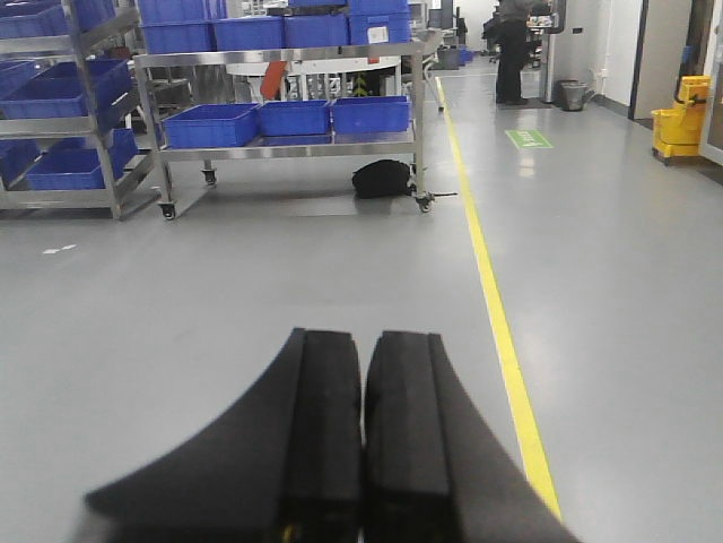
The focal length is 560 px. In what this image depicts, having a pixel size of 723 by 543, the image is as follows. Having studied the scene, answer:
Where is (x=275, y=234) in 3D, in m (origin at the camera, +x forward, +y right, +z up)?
(2.723, -0.362, 0.060)

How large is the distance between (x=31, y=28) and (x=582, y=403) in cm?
303.2

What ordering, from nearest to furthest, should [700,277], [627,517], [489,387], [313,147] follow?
[627,517] → [489,387] → [700,277] → [313,147]

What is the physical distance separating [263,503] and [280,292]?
2.119 metres

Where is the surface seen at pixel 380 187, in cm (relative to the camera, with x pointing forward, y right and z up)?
(316.6, 17.6, 33.9)

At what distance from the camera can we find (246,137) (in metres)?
3.018

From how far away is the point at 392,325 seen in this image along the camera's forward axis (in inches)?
74.87

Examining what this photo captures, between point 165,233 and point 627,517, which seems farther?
point 165,233

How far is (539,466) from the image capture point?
1.308m

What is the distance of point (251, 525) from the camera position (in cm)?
6.1

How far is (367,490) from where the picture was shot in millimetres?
75

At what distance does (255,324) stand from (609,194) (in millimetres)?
2105

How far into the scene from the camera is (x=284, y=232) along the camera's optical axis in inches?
107.67

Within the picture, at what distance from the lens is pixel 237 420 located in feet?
0.275

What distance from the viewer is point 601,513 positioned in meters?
1.182

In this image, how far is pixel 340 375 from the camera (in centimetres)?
9.8

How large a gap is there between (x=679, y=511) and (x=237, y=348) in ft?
4.123

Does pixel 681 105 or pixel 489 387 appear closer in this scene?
pixel 489 387

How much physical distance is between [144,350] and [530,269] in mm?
1476

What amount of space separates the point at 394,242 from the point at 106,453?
1509mm

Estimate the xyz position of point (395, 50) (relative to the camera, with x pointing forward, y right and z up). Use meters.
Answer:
(2.809, 0.235, 0.986)

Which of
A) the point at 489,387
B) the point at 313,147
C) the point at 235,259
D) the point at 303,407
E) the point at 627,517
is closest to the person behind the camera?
the point at 303,407

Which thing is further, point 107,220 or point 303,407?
point 107,220
